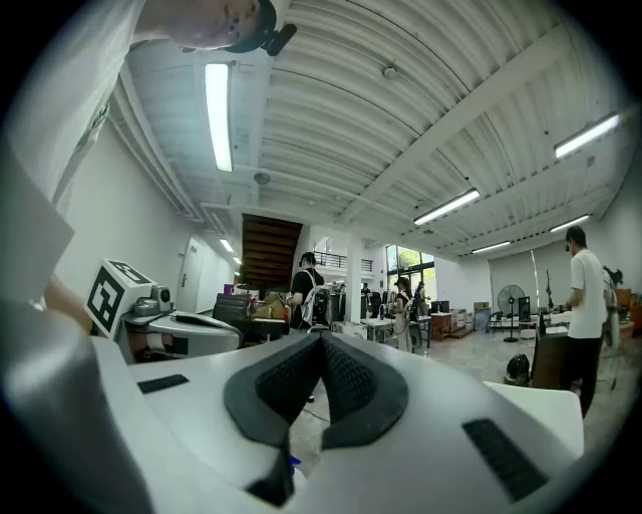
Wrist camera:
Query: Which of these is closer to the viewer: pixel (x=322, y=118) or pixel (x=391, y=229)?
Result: pixel (x=322, y=118)
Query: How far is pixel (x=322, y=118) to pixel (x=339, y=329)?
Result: ~8.9 ft
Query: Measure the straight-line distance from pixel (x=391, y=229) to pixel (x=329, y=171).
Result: ~7.3 ft
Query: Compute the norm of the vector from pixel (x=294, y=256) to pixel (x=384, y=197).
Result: ~8.0 ft
